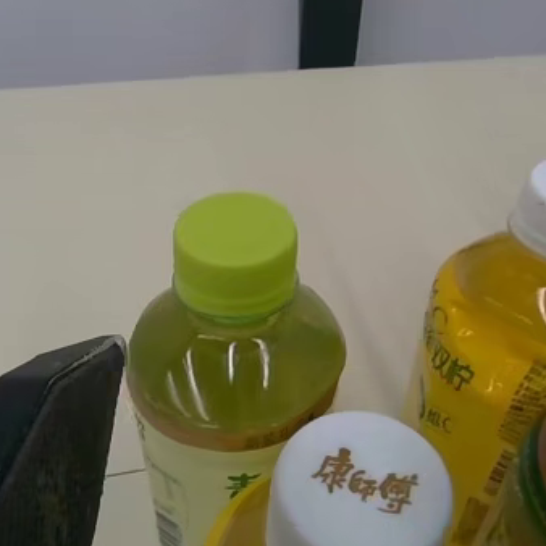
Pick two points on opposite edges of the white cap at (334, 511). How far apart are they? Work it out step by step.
Real span ≈ 2.8 cm
Endpoints: (270, 503), (446, 526)
Span in the image = √((446 - 270)² + (526 - 503)²) = 177 px
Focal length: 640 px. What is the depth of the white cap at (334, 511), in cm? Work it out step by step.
Distance = focal length × real span / span in the image = 640 × 2.8 / 177 = 10.1 cm
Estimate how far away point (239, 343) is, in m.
0.156
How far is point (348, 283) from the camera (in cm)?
36.9
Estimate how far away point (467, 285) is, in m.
0.189
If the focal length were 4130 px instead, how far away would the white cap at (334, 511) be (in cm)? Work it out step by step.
Distance = focal length × real span / span in the image = 4130 × 2.8 / 177 = 65.3 cm
